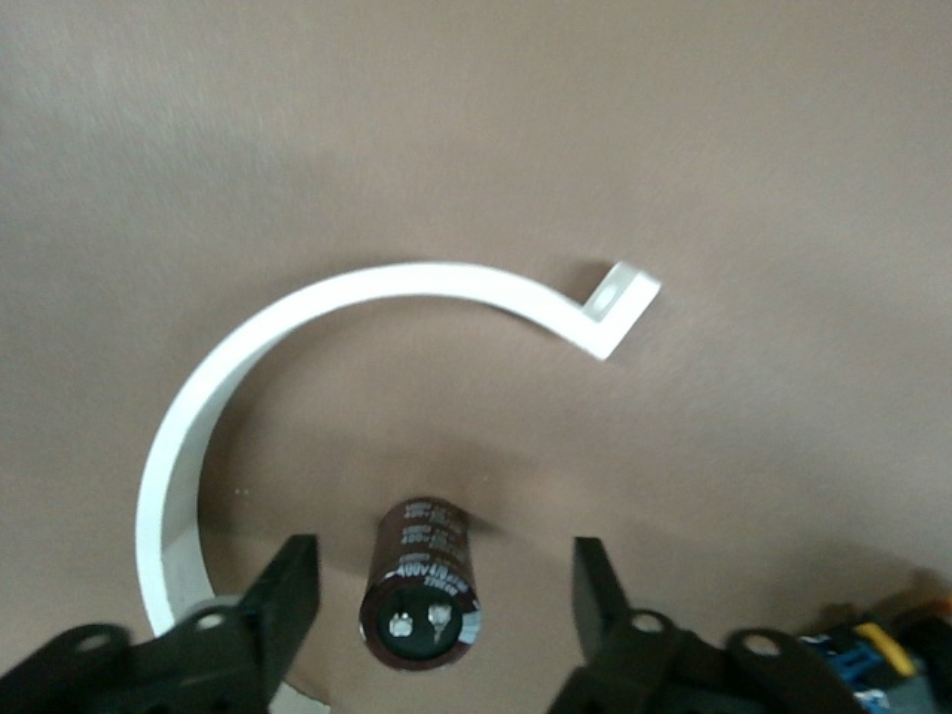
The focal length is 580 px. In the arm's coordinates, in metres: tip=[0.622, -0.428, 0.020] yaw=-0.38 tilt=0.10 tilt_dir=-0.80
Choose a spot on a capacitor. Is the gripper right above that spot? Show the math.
Capacitor: pixel (423, 583)
Going straight down, the gripper lands at: (444, 581)
Offset right in the picture ≈ -0.006 m
Offset up in the picture ≈ 0.013 m
Picture right, in the arm's axes = (cos(yaw), sin(yaw)) = (cos(-0.38), sin(-0.38)) = (0.929, -0.371)
Picture up, in the arm's axes = (-sin(yaw), cos(yaw)) = (0.371, 0.929)
Move = offset right * picture right + offset up * picture up = -0.006 * (0.929, -0.371) + 0.013 * (0.371, 0.929) = (-0.001, 0.014) m
Goal = tip + move = (0.622, -0.428) + (-0.001, 0.014) = (0.621, -0.414) m
Distance to move = sqrt((-0.001)^2 + 0.014^2) = 0.014 m
Lined up (within 0.02 m)? 0.014 < 0.02, so yes
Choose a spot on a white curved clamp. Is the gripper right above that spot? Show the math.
White curved clamp: pixel (280, 322)
Going straight down, the gripper lands at: (444, 581)
Offset right in the picture ≈ -0.040 m
Offset up in the picture ≈ 0.076 m
Picture right, in the arm's axes = (cos(yaw), sin(yaw)) = (cos(-0.38), sin(-0.38)) = (0.929, -0.371)
Picture up, in the arm's axes = (-sin(yaw), cos(yaw)) = (0.371, 0.929)
Move = offset right * picture right + offset up * picture up = -0.040 * (0.929, -0.371) + 0.076 * (0.371, 0.929) = (-0.009, 0.085) m
Goal = tip + move = (0.622, -0.428) + (-0.009, 0.085) = (0.613, -0.343) m
Distance to move = sqrt((-0.009)^2 + 0.085^2) = 0.085 m
Lined up (within 0.02 m)? 0.085 >= 0.02, so no
